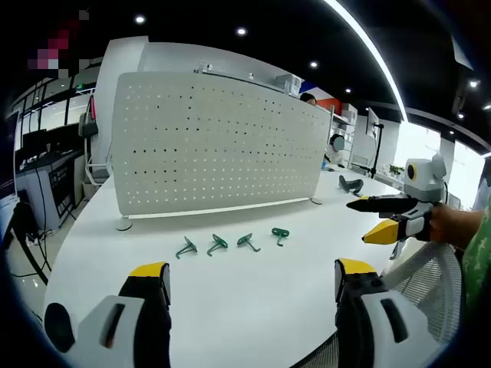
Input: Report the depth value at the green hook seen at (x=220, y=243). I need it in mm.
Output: 321 mm.
